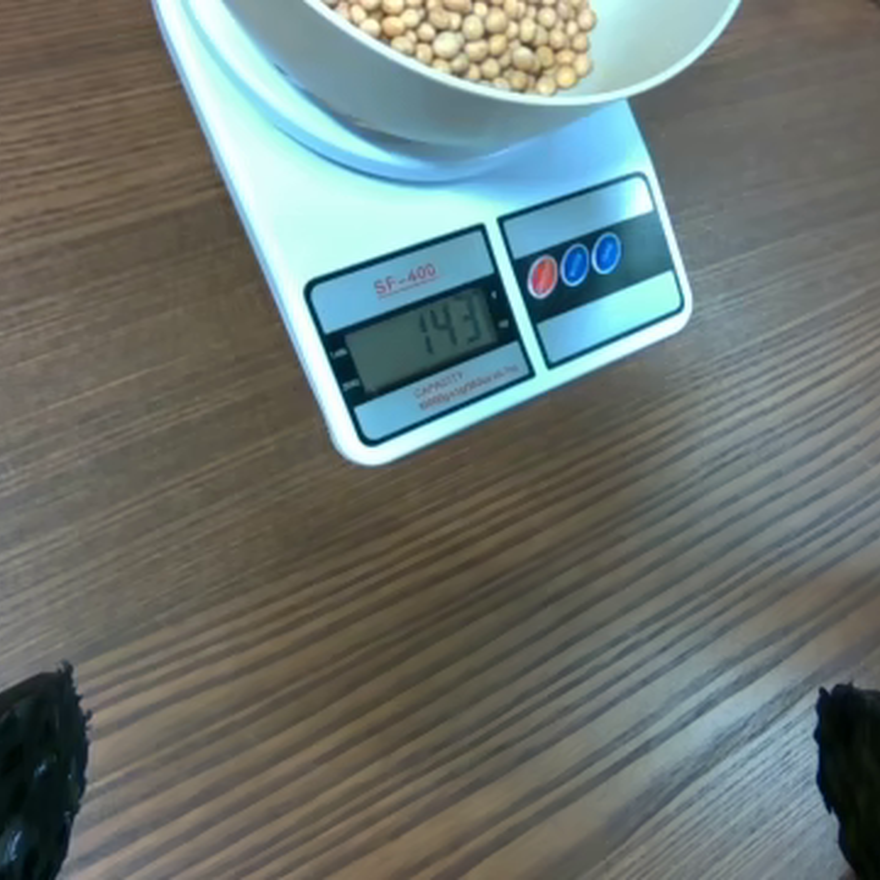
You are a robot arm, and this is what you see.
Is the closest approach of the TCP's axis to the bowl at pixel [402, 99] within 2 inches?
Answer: No
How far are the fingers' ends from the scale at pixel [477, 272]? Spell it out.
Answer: Eight inches
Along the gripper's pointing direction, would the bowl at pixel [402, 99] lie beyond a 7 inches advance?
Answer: No
